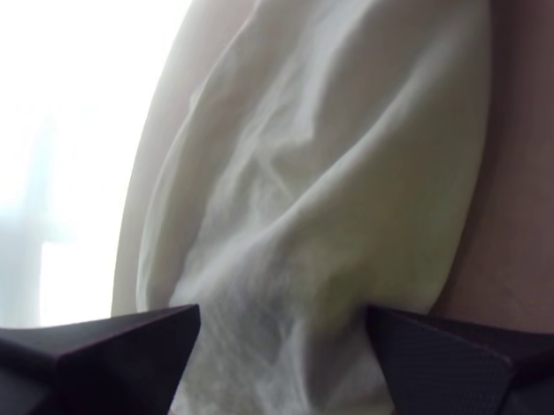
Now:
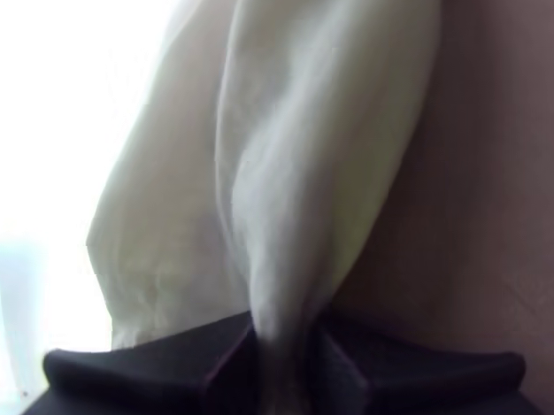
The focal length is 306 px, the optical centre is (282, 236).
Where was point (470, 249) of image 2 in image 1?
[485, 263]
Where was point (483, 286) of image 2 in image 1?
[493, 288]
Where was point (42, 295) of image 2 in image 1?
[42, 278]
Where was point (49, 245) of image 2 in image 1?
[51, 228]
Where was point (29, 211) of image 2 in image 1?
[34, 193]
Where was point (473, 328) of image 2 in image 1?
[484, 318]
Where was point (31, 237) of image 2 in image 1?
[34, 220]
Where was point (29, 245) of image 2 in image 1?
[32, 228]
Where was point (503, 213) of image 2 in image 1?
[510, 239]
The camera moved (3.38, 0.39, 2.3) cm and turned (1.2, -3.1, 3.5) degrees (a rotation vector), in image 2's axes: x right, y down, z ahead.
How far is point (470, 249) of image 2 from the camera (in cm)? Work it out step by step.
Same point in image 1: (485, 263)
Lens distortion: too large to triangulate
Depth by eye ≈ 7.2 cm
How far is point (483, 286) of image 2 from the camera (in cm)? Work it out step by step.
Same point in image 1: (493, 288)
Lens distortion: too large to triangulate
Depth by eye ≈ 6.8 cm
